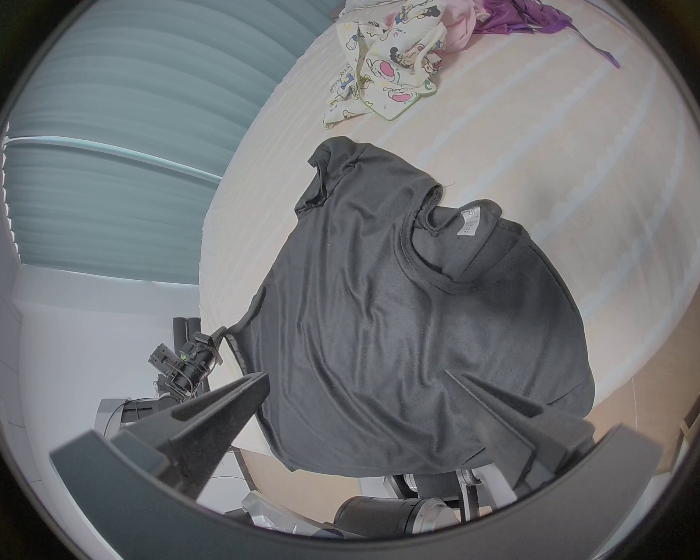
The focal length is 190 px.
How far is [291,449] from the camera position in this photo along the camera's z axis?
1.005 ft

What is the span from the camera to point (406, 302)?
0.198 m

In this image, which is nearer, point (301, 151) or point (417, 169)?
point (417, 169)

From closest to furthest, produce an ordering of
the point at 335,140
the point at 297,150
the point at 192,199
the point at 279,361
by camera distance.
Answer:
1. the point at 335,140
2. the point at 279,361
3. the point at 297,150
4. the point at 192,199

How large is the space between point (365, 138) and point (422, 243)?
8.15 inches

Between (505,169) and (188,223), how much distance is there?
2169 mm

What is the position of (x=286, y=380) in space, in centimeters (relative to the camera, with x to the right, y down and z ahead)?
(-12.0, 19.0, 32.3)

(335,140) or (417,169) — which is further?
(335,140)

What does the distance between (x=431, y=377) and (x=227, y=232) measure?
0.819 m

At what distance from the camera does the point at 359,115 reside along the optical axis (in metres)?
0.275

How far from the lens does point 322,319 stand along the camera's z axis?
0.274 metres

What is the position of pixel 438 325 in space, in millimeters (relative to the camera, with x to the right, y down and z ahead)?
(86, 45, 173)

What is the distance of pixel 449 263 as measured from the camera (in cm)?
17.0

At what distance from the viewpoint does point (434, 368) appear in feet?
0.556

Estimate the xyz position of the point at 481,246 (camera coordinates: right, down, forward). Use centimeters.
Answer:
(12.0, -3.1, 15.1)

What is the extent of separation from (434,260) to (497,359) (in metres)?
0.111

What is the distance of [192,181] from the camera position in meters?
1.145

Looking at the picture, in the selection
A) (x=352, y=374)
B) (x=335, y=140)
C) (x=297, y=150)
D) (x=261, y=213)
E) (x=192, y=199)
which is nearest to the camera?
(x=352, y=374)

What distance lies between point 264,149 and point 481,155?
2.239 feet

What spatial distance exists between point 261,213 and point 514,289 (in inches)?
21.19

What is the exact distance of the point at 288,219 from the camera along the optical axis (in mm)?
373

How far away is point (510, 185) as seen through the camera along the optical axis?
0.141 meters

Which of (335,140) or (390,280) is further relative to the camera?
(335,140)
